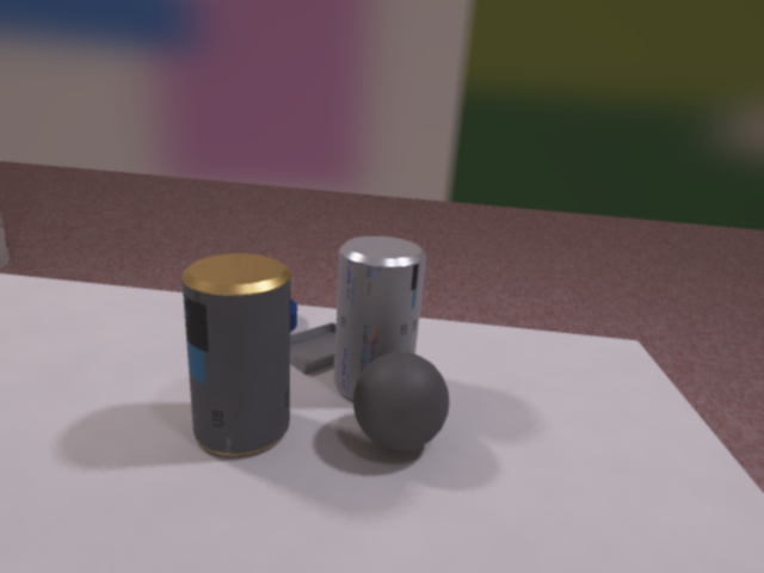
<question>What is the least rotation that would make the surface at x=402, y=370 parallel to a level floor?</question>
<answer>Approx. 21 degrees.</answer>
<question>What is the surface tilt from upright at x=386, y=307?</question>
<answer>Approx. 0 degrees.</answer>
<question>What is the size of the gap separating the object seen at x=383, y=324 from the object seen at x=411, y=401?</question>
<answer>Approx. 0.7 centimetres.</answer>
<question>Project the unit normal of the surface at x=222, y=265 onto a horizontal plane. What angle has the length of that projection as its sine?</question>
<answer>Approx. 0 degrees.</answer>
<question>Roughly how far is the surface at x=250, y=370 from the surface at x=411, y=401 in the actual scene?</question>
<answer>Approx. 10.2 centimetres.</answer>
